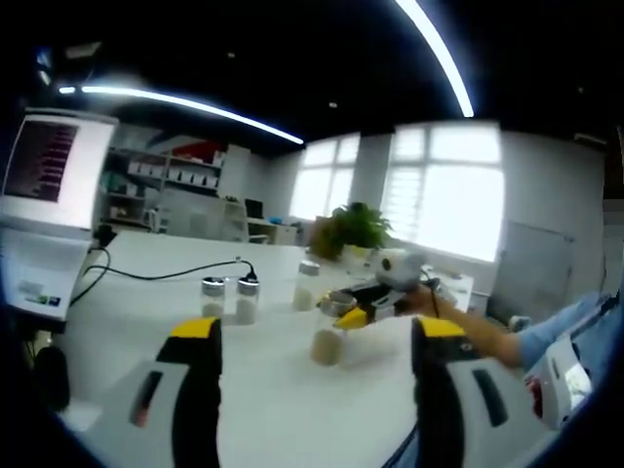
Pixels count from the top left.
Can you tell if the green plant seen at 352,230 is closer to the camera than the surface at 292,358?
no

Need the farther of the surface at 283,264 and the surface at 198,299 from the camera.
Of the surface at 283,264 and the surface at 198,299, the more remote from the camera is the surface at 283,264.

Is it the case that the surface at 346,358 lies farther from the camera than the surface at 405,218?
no

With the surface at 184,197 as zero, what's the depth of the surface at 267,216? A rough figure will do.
How much farther the surface at 267,216 is than the surface at 184,197 from the camera: 3.93 m.

